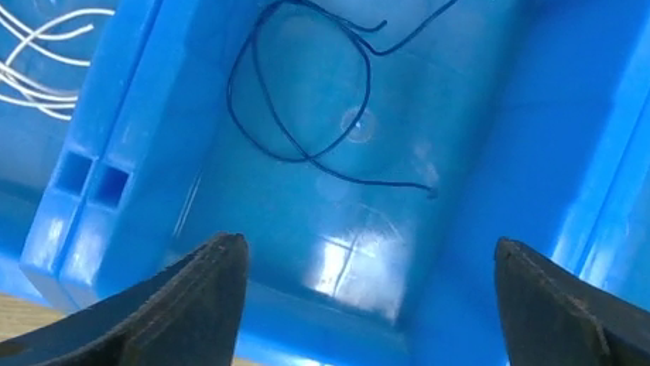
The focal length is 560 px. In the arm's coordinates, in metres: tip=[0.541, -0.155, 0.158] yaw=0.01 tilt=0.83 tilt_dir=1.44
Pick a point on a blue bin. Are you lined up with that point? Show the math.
Blue bin: at (509, 109)
Going straight down, the gripper lands at: (334, 198)
Gap right in the picture ≈ 0.082 m
Gap up in the picture ≈ 0.043 m
Picture right, in the arm's axes = (cos(yaw), sin(yaw)) = (cos(0.01), sin(0.01)) = (1.000, 0.010)
Picture up, in the arm's axes = (-sin(yaw), cos(yaw)) = (-0.010, 1.000)
Move = gap right · picture right + gap up · picture up = 0.082 · (1.000, 0.010) + 0.043 · (-0.010, 1.000) = (0.082, 0.044) m
Target = tip + move = (0.541, -0.155) + (0.082, 0.044) = (0.623, -0.111) m
Distance to move = √(0.082² + 0.044²) = 0.093 m
Lined up (within 0.02 m)? 0.093 ≥ 0.02, so no
